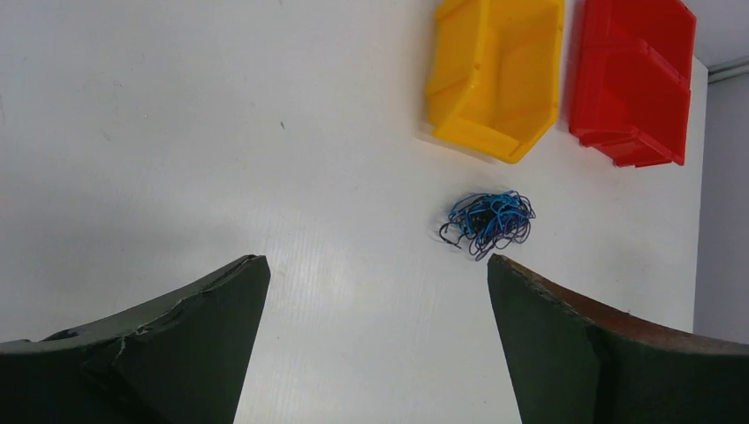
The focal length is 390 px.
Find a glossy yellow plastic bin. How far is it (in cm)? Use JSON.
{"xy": [492, 88], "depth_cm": 46.1}
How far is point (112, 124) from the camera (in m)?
0.27
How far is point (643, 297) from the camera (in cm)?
61.2
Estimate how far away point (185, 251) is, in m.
0.29
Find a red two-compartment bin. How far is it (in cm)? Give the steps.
Pixel: (631, 109)
Edge pixels: (577, 77), (689, 86)
Apparent span = √((689 − 577)² + (86 − 77)²) = 112 px
Real span ≈ 16.3 cm
Depth = focal length × real span ÷ apparent span = 390 × 16.3 ÷ 112 = 56.8 cm
